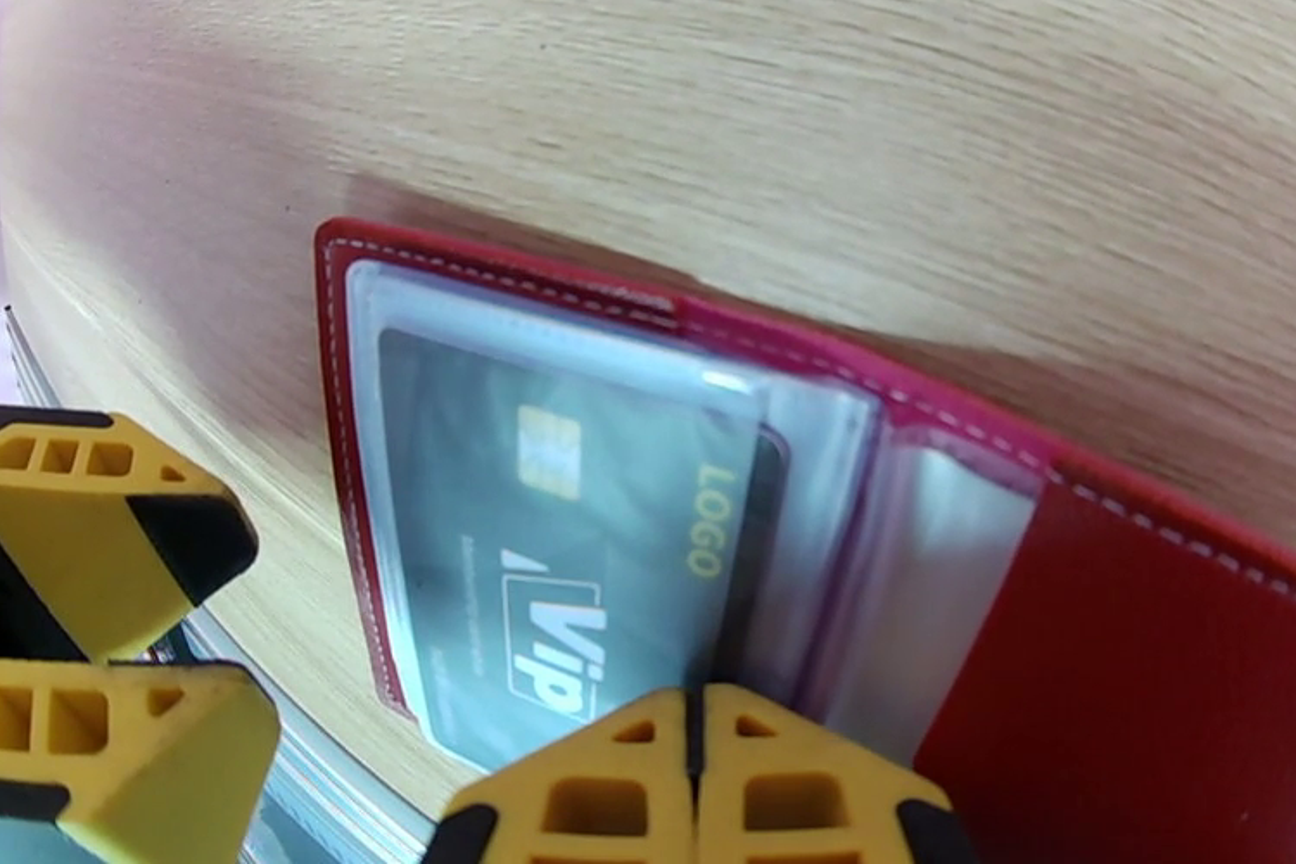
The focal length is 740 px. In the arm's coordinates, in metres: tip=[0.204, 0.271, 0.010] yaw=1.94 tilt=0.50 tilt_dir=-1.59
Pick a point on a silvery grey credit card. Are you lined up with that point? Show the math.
Silvery grey credit card: pixel (574, 512)
Where the gripper would land: (730, 689)
Offset right in the image ≈ -0.016 m
Offset up in the image ≈ 0.030 m
Image right, in the arm's axes = (cos(yaw), sin(yaw)) = (cos(1.94), sin(1.94)) = (-0.361, 0.933)
Image up, in the arm's axes = (-sin(yaw), cos(yaw)) = (-0.933, -0.361)
Move = offset right × image right + offset up × image up = -0.016 × (-0.361, 0.933) + 0.030 × (-0.933, -0.361) = (-0.022, -0.026) m
New position = tip + move = (0.204, 0.271) + (-0.022, -0.026) = (0.182, 0.245) m
Length of the move = √((-0.022)² + (-0.026)²) = 0.034 m
Lined up (within 0.02 m)? 0.034 ≥ 0.02, so no
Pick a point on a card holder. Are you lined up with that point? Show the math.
Card holder: pixel (982, 598)
Where the gripper would land: (730, 689)
Offset right in the image ≈ 0.031 m
Offset up in the image ≈ 0.028 m
Image right, in the arm's axes = (cos(yaw), sin(yaw)) = (cos(1.94), sin(1.94)) = (-0.361, 0.933)
Image up, in the arm's axes = (-sin(yaw), cos(yaw)) = (-0.933, -0.361)
Move = offset right × image right + offset up × image up = 0.031 × (-0.361, 0.933) + 0.028 × (-0.933, -0.361) = (-0.037, 0.019) m
New position = tip + move = (0.204, 0.271) + (-0.037, 0.019) = (0.167, 0.290) m
Length of the move = √((-0.037)² + 0.019²) = 0.042 m
Lined up (within 0.02 m)? 0.042 ≥ 0.02, so no
